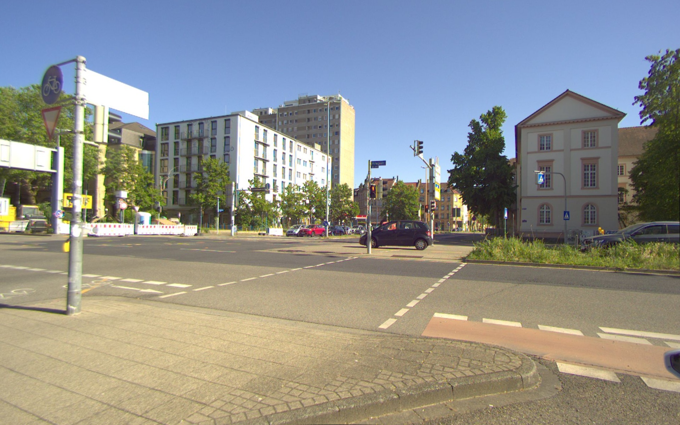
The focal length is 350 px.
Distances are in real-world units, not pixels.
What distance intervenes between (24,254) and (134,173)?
44671mm

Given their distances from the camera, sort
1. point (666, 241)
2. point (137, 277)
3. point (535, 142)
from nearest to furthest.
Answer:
1. point (137, 277)
2. point (666, 241)
3. point (535, 142)

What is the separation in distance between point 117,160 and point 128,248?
43842 millimetres

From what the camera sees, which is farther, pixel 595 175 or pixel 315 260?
pixel 595 175

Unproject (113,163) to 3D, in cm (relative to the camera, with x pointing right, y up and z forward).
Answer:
(-3249, 709, 4941)

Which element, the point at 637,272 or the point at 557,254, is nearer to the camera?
the point at 637,272

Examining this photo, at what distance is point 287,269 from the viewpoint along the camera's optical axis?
31.1ft

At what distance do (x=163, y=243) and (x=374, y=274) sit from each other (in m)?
13.5

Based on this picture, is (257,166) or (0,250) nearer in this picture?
(0,250)

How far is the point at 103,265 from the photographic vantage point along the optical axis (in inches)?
377

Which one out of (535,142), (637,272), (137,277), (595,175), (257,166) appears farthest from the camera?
(257,166)

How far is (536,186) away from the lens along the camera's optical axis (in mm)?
39039

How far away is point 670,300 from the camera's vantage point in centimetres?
661

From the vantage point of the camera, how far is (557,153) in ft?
125

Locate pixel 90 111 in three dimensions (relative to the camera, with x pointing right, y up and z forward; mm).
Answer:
(-3836, 1517, 5295)

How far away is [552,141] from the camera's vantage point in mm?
38478

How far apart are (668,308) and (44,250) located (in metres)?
17.9

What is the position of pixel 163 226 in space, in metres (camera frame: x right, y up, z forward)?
(-19.36, -1.21, 37.63)

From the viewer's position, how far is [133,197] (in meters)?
54.4

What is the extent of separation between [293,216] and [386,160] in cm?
5924

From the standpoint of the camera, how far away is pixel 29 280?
7.28 meters

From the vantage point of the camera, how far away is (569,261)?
37.5 feet

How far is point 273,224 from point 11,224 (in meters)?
29.1
